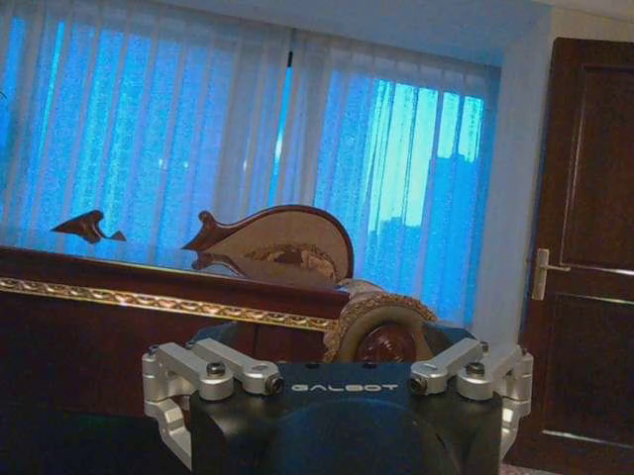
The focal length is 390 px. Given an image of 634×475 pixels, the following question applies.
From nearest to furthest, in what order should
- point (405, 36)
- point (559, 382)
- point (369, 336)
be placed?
point (369, 336) → point (559, 382) → point (405, 36)

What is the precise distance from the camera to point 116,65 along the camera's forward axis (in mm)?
2541

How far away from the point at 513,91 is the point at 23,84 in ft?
9.88

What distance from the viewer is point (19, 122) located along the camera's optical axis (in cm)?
248.0

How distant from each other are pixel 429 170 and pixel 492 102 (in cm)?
70.1

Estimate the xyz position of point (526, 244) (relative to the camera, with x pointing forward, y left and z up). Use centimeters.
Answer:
(179.7, -99.5, -1.8)

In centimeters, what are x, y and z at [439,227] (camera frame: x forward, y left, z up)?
(274.2, -89.3, 9.8)

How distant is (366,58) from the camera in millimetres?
2724

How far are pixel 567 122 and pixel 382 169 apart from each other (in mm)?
1202

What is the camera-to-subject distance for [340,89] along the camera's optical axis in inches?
106.43

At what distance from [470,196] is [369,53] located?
1244 millimetres

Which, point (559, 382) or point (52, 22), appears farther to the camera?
point (52, 22)

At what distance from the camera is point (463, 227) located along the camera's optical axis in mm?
2756

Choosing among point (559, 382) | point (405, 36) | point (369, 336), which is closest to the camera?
point (369, 336)

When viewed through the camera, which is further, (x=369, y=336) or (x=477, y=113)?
(x=477, y=113)

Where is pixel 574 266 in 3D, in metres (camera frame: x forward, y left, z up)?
(1.678, -1.139, -0.112)

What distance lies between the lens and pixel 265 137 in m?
2.64

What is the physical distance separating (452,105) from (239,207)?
168.3 centimetres

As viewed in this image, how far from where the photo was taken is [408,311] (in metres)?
1.21

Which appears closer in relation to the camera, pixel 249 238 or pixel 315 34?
pixel 249 238

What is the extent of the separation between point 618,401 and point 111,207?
2926mm

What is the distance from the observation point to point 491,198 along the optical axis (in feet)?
7.29

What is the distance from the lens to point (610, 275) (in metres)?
1.66
